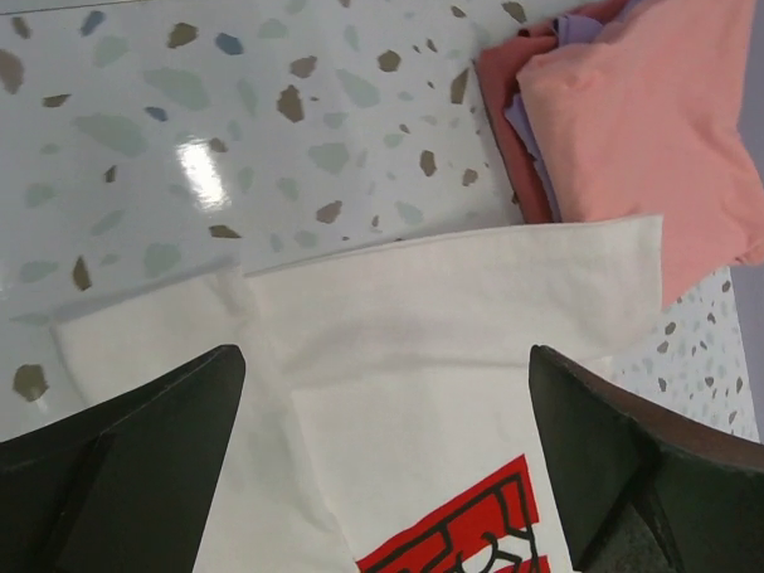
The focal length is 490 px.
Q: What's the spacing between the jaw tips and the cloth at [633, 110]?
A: 31.7 centimeters
